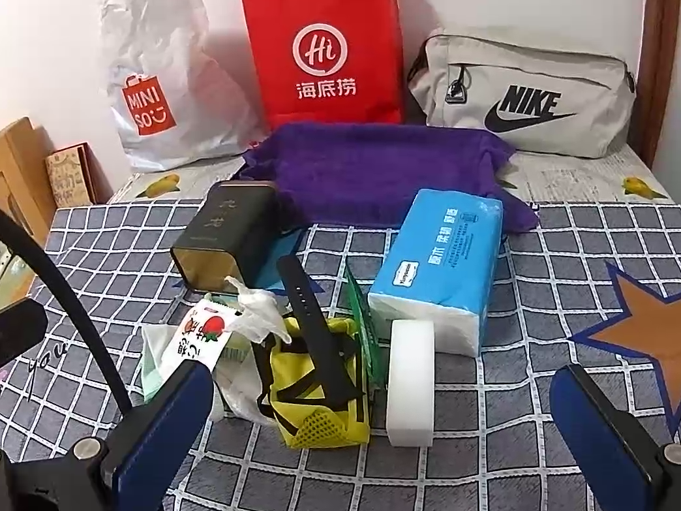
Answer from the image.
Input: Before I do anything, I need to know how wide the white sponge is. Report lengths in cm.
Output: 3 centimeters
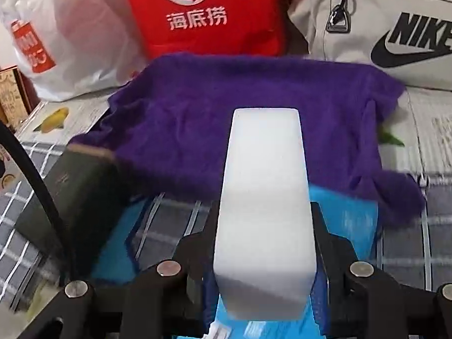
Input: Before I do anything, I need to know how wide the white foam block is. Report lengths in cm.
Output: 3 centimeters
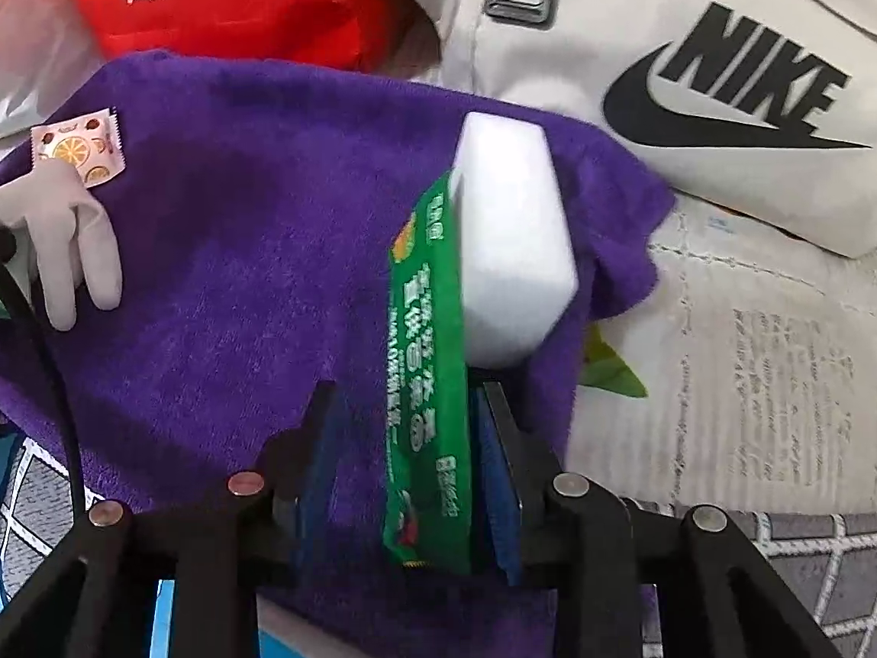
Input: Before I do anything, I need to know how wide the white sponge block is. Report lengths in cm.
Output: 3 centimeters
